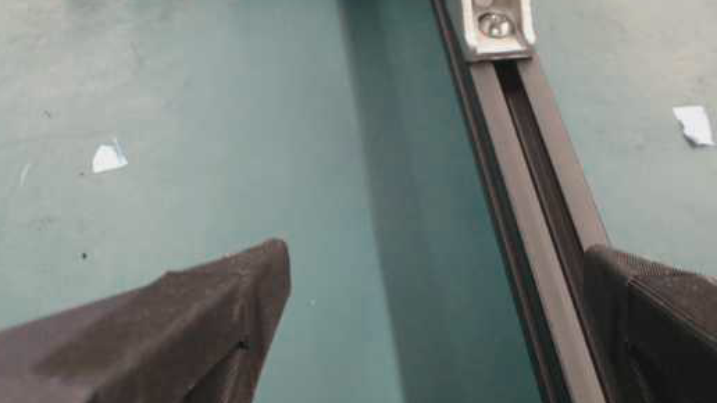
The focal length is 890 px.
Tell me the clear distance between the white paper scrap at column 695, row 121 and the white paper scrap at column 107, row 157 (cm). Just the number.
17
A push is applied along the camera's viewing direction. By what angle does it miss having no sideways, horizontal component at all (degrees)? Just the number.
43
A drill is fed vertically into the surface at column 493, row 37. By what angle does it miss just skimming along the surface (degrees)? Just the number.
86
